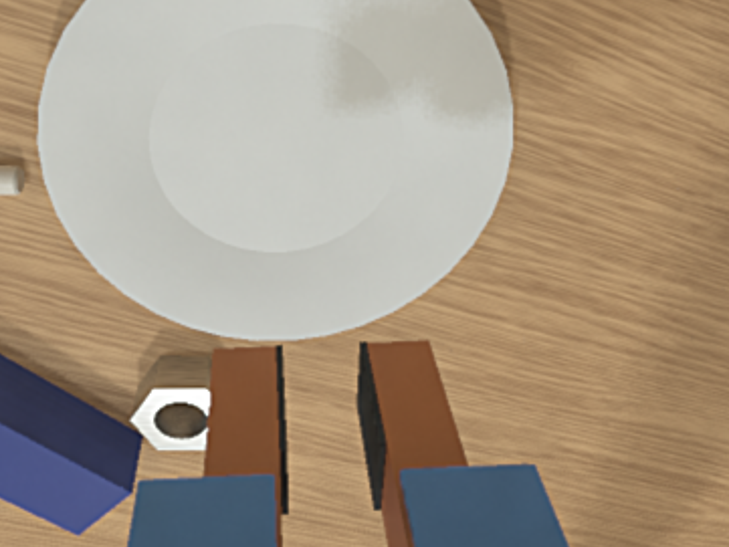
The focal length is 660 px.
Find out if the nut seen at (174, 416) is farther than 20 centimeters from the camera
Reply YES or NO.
YES.
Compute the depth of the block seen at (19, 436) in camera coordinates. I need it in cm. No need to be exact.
28 centimeters.
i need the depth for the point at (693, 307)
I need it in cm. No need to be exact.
32 centimeters.
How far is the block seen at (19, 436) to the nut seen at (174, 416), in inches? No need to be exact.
3 inches.
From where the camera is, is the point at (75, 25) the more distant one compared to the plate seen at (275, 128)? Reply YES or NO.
NO.
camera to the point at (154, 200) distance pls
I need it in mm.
245 millimeters.
